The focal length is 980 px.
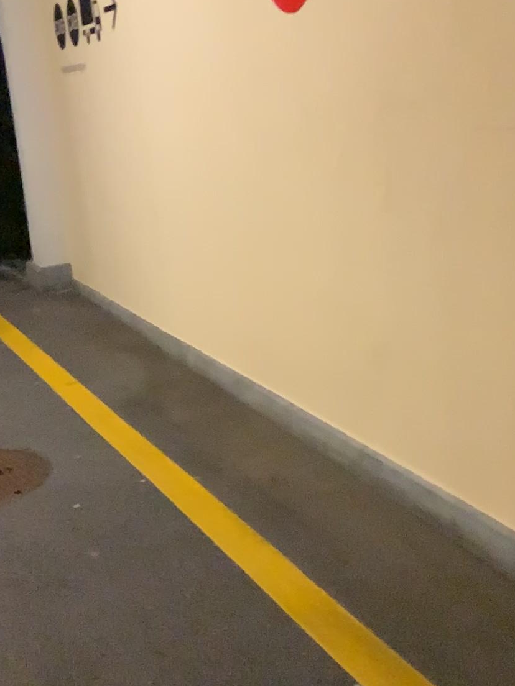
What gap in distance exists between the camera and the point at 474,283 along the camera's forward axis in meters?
2.96

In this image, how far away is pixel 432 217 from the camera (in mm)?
3097

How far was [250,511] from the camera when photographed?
144 inches

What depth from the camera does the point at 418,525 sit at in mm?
3409

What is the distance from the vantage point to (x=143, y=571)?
3.27 m

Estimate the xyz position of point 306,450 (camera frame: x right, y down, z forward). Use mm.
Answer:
(210, 458, 4206)

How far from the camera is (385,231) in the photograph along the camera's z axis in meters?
3.38

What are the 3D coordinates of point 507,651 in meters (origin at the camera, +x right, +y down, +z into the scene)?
(0.66, 0.81, 2.62)

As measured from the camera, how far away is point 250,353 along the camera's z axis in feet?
15.6

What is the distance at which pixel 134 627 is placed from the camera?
9.63ft

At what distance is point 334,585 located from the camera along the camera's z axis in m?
3.06

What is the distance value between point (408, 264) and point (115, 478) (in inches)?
63.5

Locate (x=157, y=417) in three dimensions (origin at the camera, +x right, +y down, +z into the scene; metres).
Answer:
(-0.48, 0.36, 4.81)
